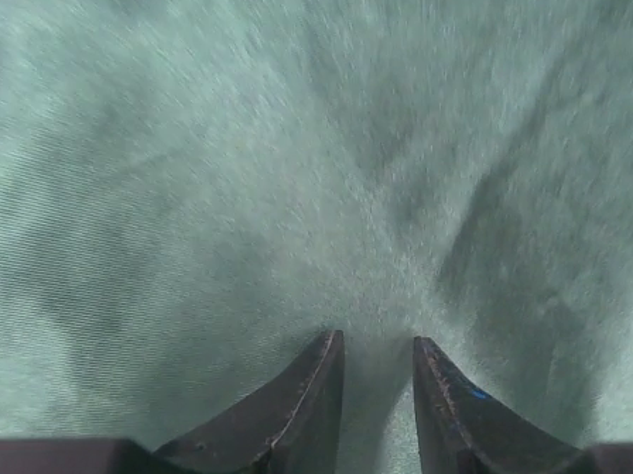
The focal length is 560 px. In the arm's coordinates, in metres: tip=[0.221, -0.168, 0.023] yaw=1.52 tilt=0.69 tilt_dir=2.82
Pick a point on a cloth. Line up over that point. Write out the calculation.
Cloth: at (225, 148)
Where the gripper would land: (372, 339)
Gap right in the picture ≈ -0.037 m
Gap up in the picture ≈ 0.051 m
Picture right, in the arm's axes = (cos(yaw), sin(yaw)) = (cos(1.52), sin(1.52)) = (0.051, 0.999)
Picture up, in the arm's axes = (-sin(yaw), cos(yaw)) = (-0.999, 0.051)
Move = gap right · picture right + gap up · picture up = -0.037 · (0.051, 0.999) + 0.051 · (-0.999, 0.051) = (-0.053, -0.034) m
Target = tip + move = (0.221, -0.168) + (-0.053, -0.034) = (0.168, -0.202) m
Length of the move = √((-0.053)² + (-0.034)²) = 0.063 m
Lined up already (within 0.02 m)? 0.063 ≥ 0.02, so no
